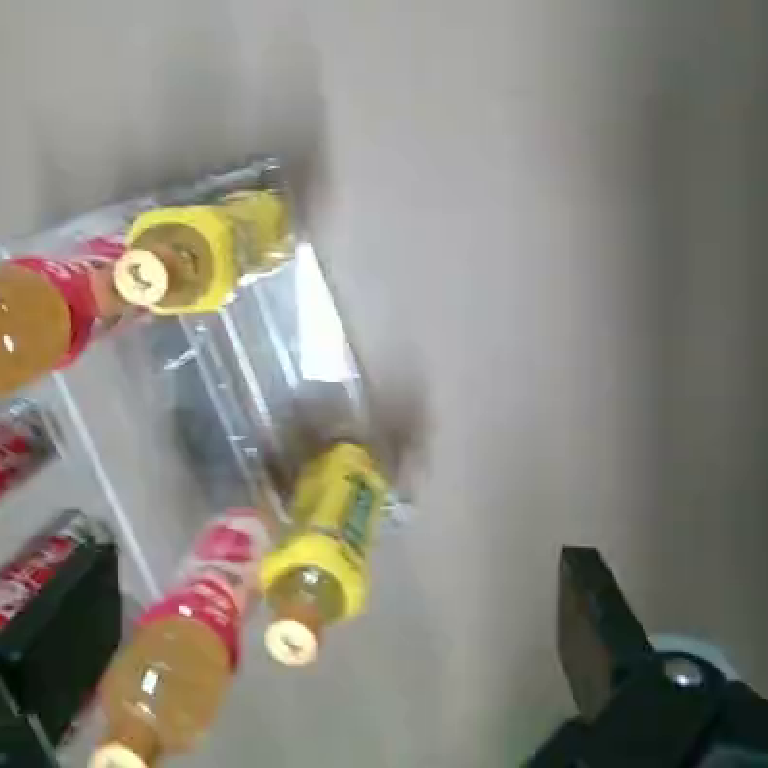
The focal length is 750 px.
Compute the left/right, up/down and forward/back components of the move to the orange-filled bottle at (0, 325), in the hand frame. (Unit: metres) Return JSON. Positive means left and down and forward.
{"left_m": 0.178, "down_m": -0.020, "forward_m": 0.202}

